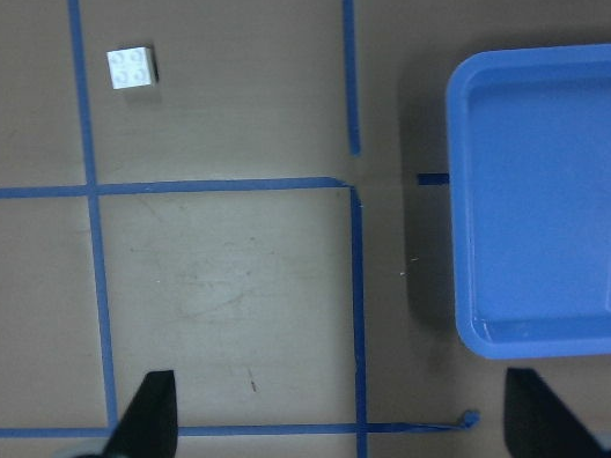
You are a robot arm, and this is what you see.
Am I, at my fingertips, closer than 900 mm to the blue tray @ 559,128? Yes.
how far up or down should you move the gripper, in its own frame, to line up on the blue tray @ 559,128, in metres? Up by 0.069 m.
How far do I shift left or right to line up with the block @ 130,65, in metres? Left by 0.164 m.
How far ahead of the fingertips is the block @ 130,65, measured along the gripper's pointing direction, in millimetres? 322 mm.
